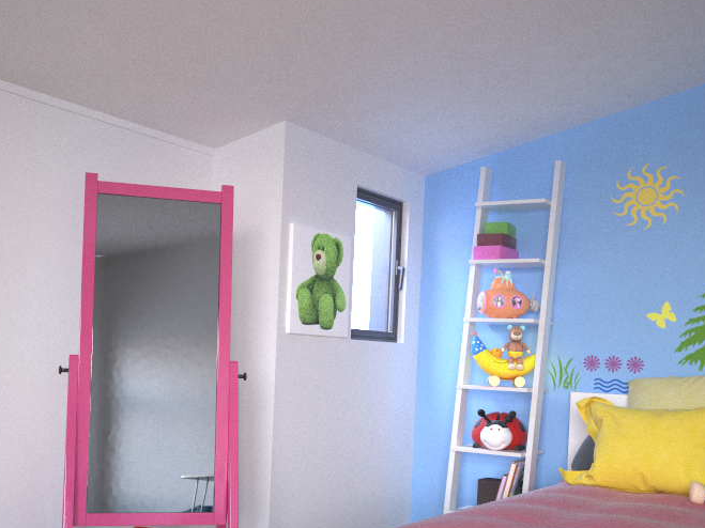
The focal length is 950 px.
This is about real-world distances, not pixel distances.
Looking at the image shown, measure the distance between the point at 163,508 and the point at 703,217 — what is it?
258 centimetres

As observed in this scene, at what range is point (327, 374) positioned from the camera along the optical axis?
4045 millimetres

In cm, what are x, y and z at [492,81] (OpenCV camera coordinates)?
(54, -70, 378)

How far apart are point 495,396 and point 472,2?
2.03 metres

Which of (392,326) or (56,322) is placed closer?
(56,322)

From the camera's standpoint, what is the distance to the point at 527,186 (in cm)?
455

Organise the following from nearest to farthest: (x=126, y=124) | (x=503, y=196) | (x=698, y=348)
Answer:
(x=126, y=124)
(x=698, y=348)
(x=503, y=196)

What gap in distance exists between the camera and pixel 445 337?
468 cm

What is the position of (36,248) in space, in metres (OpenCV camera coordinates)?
(-1.06, -0.05, 3.19)

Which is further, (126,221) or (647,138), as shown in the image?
(647,138)

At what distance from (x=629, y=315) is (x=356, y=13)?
1966 millimetres

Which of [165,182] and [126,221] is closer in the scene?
[126,221]

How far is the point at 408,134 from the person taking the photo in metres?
4.20

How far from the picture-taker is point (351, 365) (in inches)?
166

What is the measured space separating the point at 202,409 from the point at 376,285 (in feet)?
5.27

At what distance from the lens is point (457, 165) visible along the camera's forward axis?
15.6 feet

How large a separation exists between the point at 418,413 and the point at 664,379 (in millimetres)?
1270

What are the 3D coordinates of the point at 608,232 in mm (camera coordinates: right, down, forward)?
(1146, -137, 4326)

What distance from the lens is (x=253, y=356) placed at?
378 cm

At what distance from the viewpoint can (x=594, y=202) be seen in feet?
14.3

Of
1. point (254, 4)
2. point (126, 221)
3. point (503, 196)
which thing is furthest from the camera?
point (503, 196)

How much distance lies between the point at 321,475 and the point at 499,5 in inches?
78.8

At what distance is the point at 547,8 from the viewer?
324 cm
